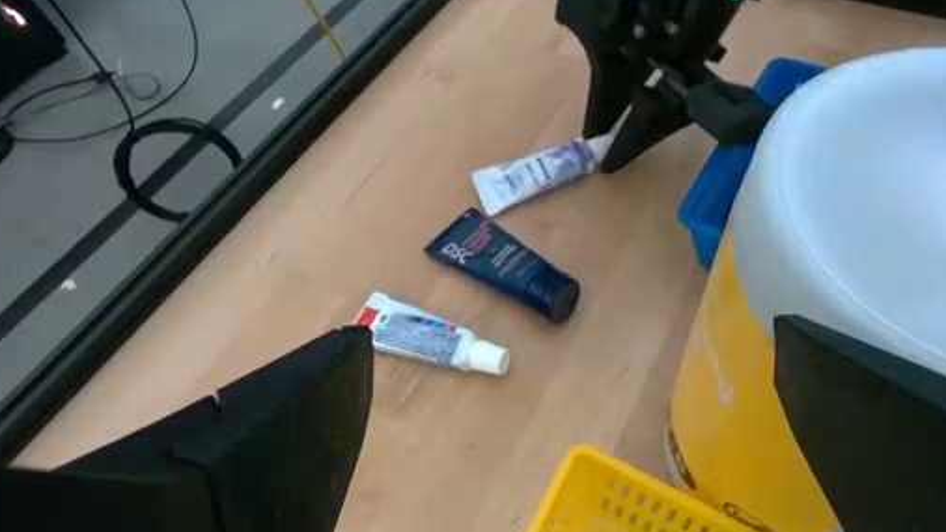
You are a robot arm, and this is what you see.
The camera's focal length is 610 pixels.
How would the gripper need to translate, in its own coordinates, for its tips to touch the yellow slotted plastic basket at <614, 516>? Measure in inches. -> That's 1.5 inches right, 6.7 inches down and 5.1 inches forward.
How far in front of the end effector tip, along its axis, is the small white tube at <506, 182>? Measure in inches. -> That'd be 12.1 inches.
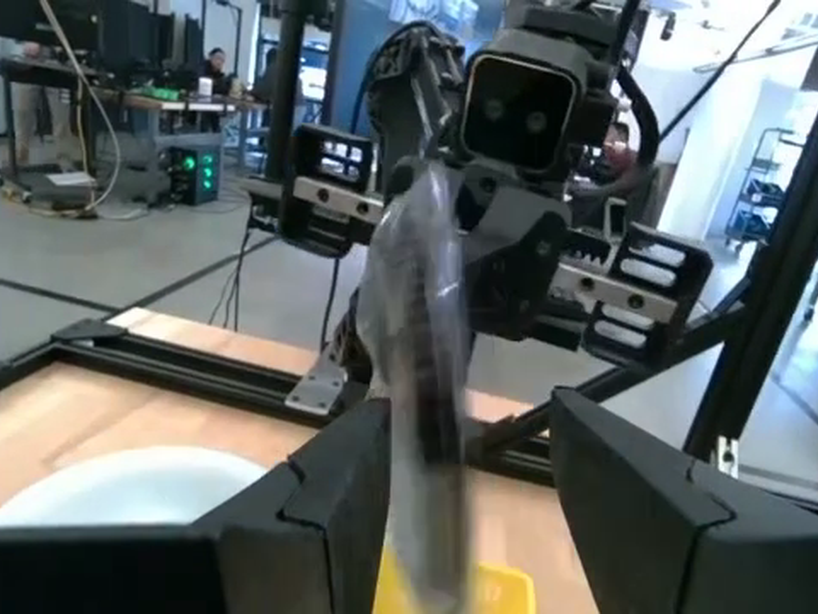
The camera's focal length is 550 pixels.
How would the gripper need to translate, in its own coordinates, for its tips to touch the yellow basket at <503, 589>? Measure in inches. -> That's 2.0 inches right, 10.3 inches down and 8.0 inches forward.
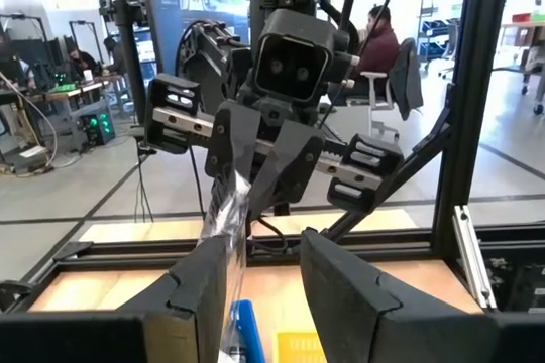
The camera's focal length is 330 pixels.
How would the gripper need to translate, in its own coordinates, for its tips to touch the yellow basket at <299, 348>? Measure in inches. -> That's 2.9 inches right, 10.5 inches down and 8.2 inches forward.
